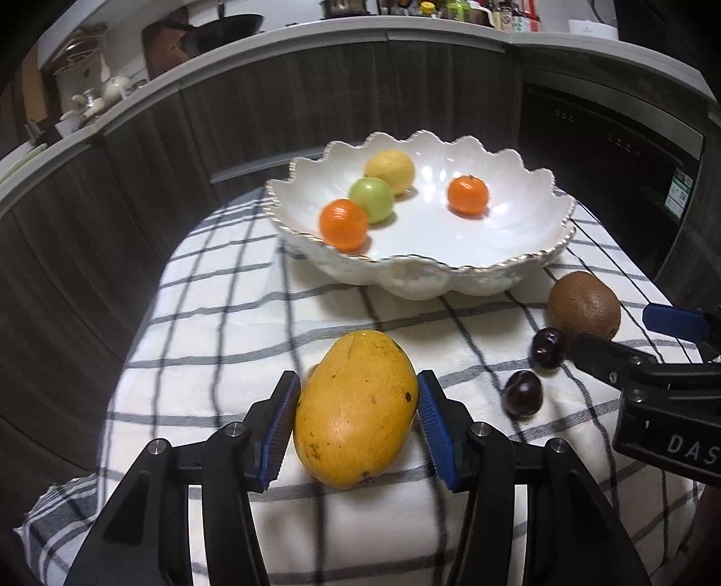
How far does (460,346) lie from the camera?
0.177 metres

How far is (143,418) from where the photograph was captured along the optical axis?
15.4 cm

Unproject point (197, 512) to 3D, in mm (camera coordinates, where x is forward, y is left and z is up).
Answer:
(111, 97, -124)

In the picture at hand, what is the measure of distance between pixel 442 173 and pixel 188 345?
0.343m

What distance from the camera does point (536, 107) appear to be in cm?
49.6

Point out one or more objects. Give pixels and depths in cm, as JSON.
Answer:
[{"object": "yellow mango", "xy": [355, 410], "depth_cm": 9.3}, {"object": "green fruit", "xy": [371, 200], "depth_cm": 24.9}, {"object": "checked cloth", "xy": [225, 333], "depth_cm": 20.6}, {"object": "white scalloped bowl", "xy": [450, 280], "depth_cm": 14.8}, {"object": "orange mandarin", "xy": [343, 224], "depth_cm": 22.1}, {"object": "lemon", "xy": [389, 171], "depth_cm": 27.5}]

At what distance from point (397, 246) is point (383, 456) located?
195mm

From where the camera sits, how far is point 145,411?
159 millimetres

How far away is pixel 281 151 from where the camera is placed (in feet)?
2.302

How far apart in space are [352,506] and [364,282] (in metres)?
0.136

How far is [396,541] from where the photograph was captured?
10.0cm

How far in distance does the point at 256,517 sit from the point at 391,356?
0.118 metres

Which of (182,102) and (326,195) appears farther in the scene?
(182,102)

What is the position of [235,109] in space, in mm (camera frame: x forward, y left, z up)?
(575, 341, 553)

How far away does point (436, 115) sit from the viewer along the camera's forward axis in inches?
25.23

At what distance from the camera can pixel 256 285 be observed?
240 millimetres

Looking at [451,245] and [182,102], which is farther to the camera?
[182,102]

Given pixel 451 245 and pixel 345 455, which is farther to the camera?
pixel 451 245
